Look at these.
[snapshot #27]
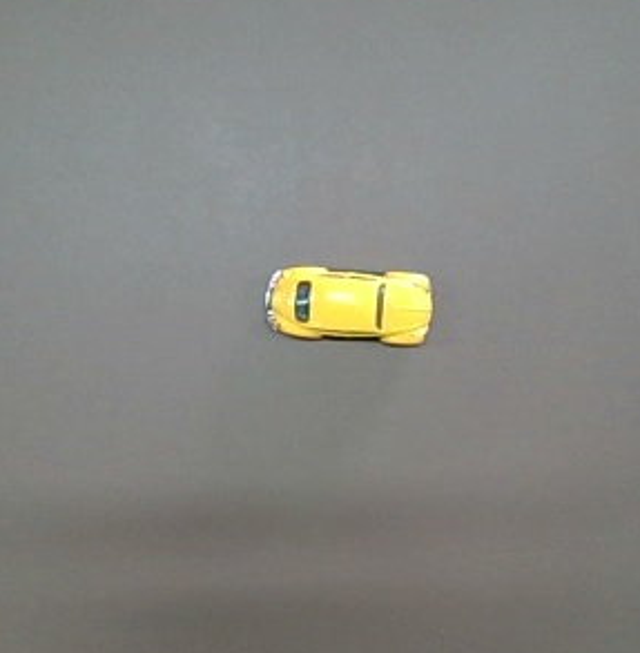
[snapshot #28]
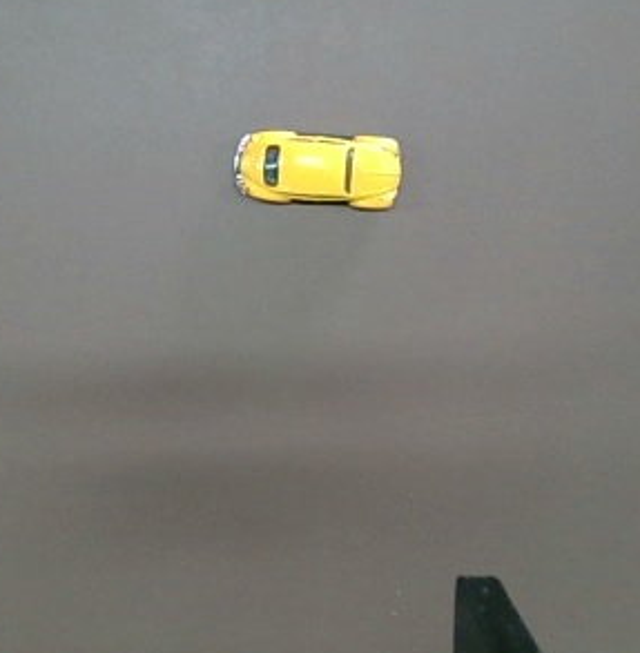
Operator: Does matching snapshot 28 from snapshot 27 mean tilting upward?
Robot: no
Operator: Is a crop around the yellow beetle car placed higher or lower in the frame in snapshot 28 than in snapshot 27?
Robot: higher
